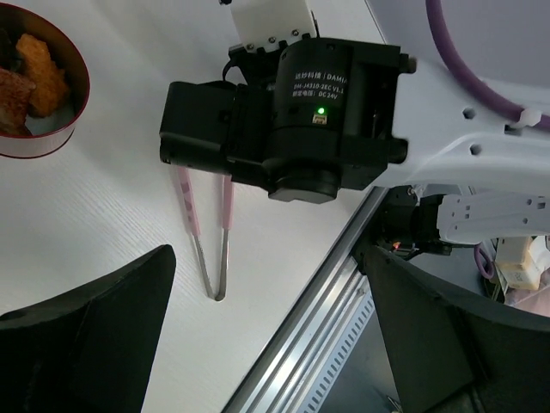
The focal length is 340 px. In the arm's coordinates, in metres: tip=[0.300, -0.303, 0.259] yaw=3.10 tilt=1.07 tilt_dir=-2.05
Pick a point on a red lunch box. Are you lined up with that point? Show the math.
Red lunch box: pixel (27, 148)
Where the gripper would land if lowered straight down: (130, 237)
Gap right in the image ~ -0.089 m
Gap up in the image ~ 0.069 m
Image right, in the arm's axes = (cos(yaw), sin(yaw)) = (cos(3.10), sin(3.10)) = (-0.999, 0.042)
Image up, in the arm's axes = (-sin(yaw), cos(yaw)) = (-0.042, -0.999)
Move = gap right * image right + gap up * image up = -0.089 * (-0.999, 0.042) + 0.069 * (-0.042, -0.999) = (0.086, -0.073) m
New position = tip + move = (0.300, -0.303) + (0.086, -0.073) = (0.386, -0.376) m
Length of the move = sqrt(0.086**2 + (-0.073)**2) = 0.113 m
Lined up (within 0.02 m)? 0.113 >= 0.02, so no
